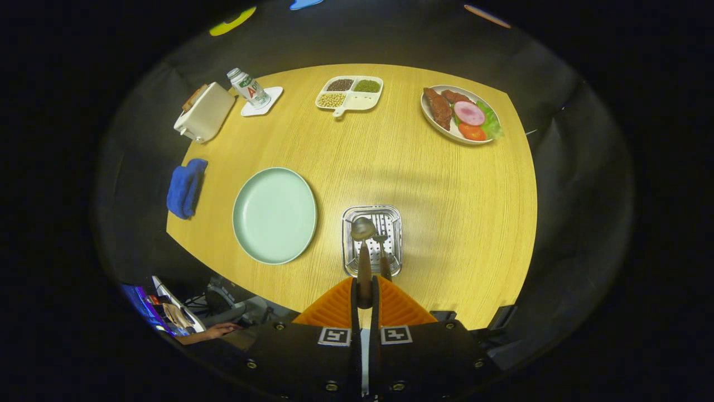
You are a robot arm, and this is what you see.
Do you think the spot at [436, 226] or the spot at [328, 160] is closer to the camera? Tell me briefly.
The spot at [436, 226].
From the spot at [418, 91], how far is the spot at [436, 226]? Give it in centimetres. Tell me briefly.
It comes to 38.3 cm.
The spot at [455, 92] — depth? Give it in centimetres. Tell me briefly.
32.1 cm from the camera.
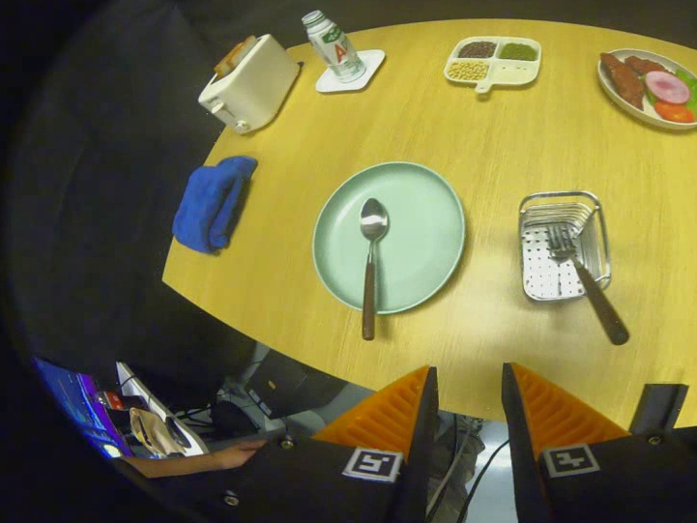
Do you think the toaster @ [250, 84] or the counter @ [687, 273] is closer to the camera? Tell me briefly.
The counter.
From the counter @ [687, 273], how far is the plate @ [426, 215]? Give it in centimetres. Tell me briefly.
It comes to 33.2 cm.
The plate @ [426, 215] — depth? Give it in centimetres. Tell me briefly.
37.7 cm from the camera.
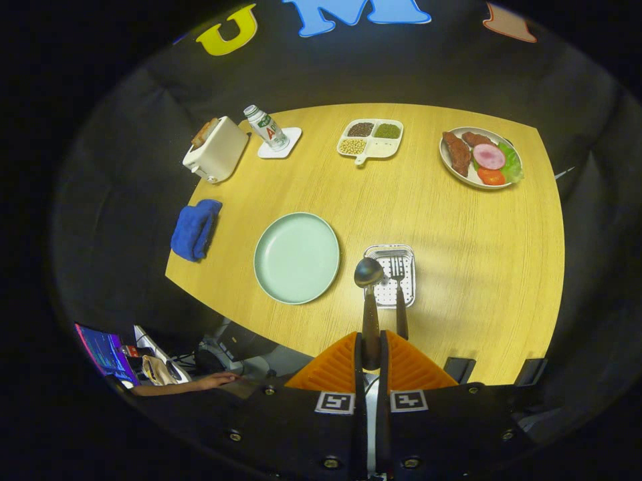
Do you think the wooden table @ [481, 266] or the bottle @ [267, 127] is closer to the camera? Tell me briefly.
The wooden table.
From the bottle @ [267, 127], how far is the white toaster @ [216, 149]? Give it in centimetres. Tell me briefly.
It comes to 19.6 cm.
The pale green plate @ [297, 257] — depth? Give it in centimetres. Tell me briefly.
46.4 cm from the camera.
